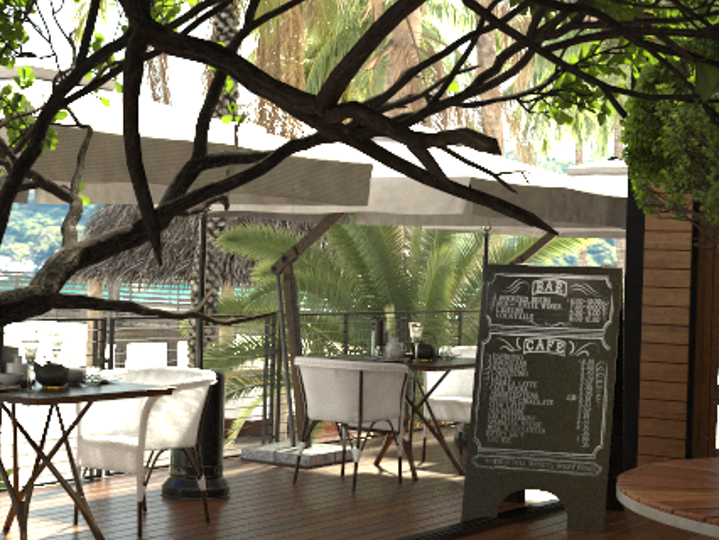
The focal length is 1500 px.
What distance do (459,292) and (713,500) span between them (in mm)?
10921

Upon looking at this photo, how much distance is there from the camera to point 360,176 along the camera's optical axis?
7.33 metres

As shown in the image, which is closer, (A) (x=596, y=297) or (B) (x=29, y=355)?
(B) (x=29, y=355)

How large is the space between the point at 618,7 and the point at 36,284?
93 cm

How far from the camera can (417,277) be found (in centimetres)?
1616

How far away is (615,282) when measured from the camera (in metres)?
8.19

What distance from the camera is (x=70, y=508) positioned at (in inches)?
317

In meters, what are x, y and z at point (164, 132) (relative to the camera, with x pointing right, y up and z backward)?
(-0.81, 0.57, -6.21)

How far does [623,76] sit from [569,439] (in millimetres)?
5948

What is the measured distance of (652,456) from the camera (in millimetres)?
9447

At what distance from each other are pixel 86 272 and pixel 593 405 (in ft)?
64.4

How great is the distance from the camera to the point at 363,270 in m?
17.1

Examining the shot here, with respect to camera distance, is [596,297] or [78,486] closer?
[78,486]

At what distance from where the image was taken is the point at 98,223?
27.3m

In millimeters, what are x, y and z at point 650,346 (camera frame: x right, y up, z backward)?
(1829, -482, -9461)

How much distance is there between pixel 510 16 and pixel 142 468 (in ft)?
18.7

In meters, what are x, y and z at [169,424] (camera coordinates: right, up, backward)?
(-0.95, -0.77, -7.47)

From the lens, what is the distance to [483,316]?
329 inches

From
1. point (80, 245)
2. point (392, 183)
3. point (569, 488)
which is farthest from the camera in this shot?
point (392, 183)

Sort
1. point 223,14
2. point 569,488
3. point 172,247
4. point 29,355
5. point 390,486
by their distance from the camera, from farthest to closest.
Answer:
1. point 172,247
2. point 223,14
3. point 390,486
4. point 569,488
5. point 29,355

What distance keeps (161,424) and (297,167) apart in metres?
1.53

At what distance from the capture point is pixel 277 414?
35.1 feet
